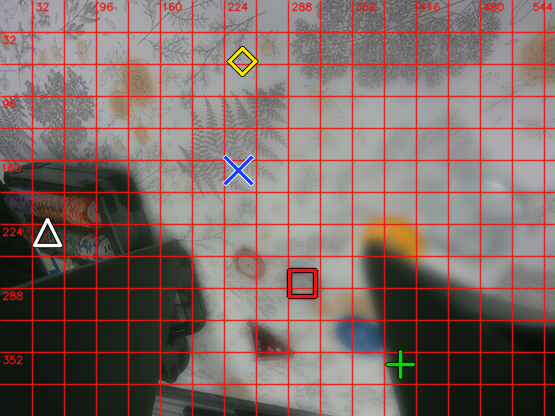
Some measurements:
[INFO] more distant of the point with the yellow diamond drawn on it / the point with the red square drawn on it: the point with the red square drawn on it
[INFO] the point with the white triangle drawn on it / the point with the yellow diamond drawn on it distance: 0.355 m
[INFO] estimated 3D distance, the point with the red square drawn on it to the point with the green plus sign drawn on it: 0.248 m
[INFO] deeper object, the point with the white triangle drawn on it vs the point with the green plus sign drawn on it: the point with the white triangle drawn on it
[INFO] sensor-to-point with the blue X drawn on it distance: 0.331 m
